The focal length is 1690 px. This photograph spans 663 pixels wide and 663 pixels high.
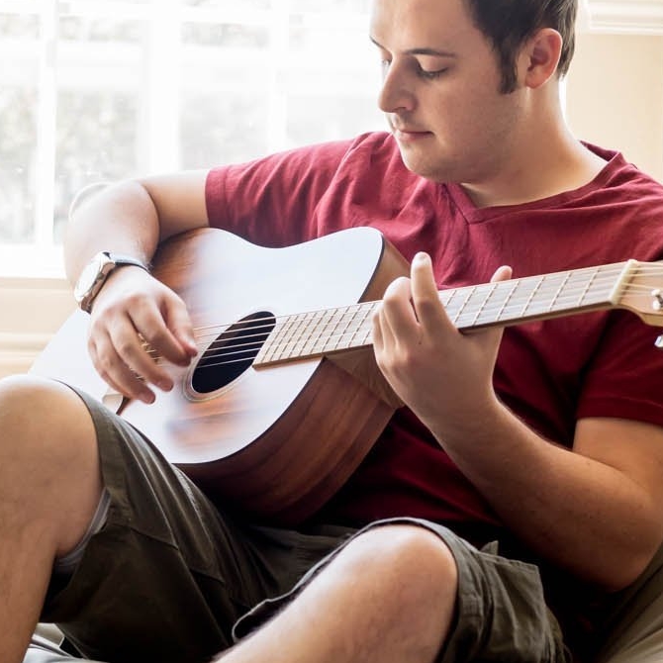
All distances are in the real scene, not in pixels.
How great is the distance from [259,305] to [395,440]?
0.23 m

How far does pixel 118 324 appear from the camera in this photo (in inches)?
73.6

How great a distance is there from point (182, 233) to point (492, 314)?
793 mm

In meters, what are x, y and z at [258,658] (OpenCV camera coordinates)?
(-0.06, 0.27, 1.38)

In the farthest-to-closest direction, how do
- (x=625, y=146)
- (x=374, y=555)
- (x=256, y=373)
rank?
(x=625, y=146) → (x=256, y=373) → (x=374, y=555)

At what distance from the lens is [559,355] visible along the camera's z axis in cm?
173

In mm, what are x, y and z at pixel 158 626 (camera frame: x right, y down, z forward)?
(-167, 285, 1614)

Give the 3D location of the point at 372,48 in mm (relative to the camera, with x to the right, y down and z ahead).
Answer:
(66, -452, 2756)

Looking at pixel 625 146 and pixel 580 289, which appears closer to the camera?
pixel 580 289

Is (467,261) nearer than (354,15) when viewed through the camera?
Yes

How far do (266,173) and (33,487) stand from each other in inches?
29.8

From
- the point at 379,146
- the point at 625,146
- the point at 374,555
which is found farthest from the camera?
the point at 625,146

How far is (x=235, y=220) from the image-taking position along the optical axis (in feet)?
7.11

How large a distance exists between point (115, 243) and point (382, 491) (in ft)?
1.77

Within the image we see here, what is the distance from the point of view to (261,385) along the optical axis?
172cm

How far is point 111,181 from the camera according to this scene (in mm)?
2613

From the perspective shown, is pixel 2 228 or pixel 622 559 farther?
pixel 2 228

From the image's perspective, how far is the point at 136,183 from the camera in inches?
87.7

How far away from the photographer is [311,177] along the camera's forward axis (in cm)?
211

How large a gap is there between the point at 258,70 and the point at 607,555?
1360mm

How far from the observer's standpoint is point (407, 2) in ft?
5.97

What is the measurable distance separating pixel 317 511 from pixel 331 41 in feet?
3.94

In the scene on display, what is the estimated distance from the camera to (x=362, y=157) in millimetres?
2064
